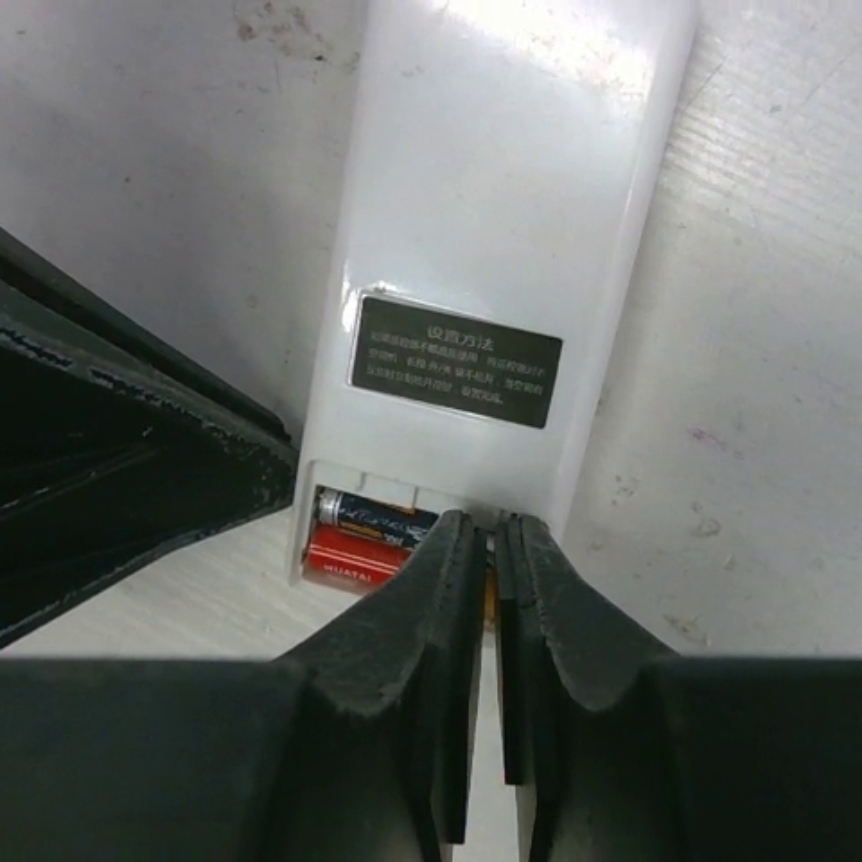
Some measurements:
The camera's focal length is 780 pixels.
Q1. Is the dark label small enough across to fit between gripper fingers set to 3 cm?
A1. Yes

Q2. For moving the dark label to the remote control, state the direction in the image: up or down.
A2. Up

